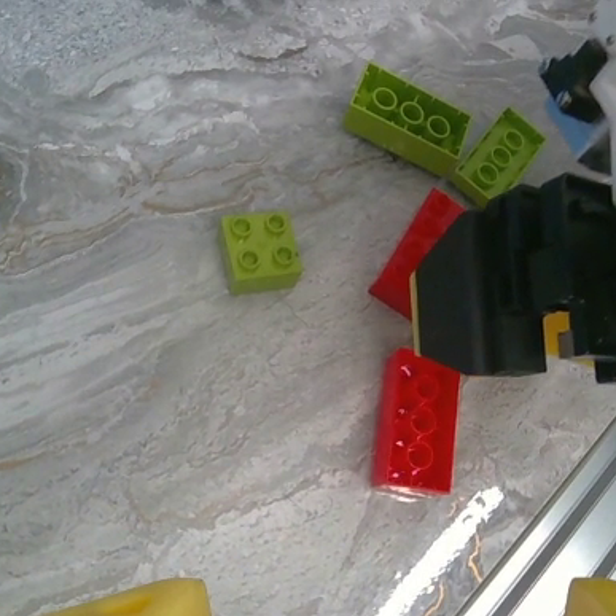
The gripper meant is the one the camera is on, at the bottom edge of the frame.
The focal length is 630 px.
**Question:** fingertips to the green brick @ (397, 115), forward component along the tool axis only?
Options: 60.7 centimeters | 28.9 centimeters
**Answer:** 28.9 centimeters

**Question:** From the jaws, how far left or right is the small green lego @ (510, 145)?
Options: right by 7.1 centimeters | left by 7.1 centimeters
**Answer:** right by 7.1 centimeters

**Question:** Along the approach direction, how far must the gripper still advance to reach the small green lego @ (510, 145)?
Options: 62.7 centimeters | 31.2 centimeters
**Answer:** 31.2 centimeters

